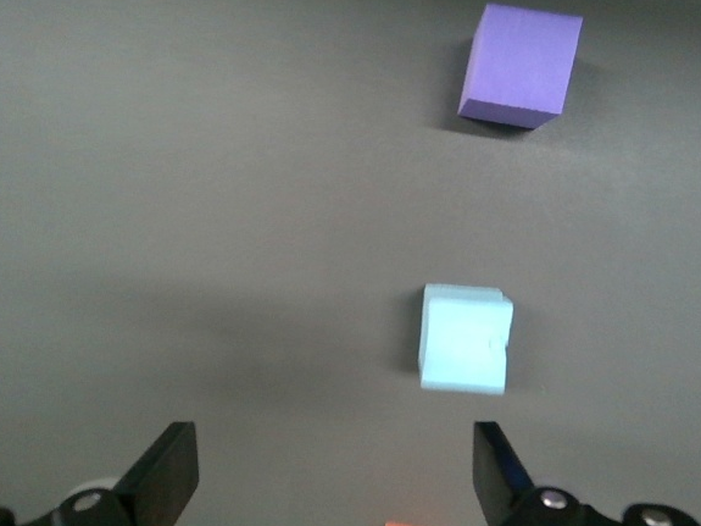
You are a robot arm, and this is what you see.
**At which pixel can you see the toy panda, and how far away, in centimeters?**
I can't find the toy panda in this picture.

**Report the depth difference of point 6,231 with respect to the blue block at 465,338. In centimeters, please. Round it. Reply in plain English.**
Roughly 10 cm.

**Is a purple block in the frame? Answer yes or no.**
Yes.

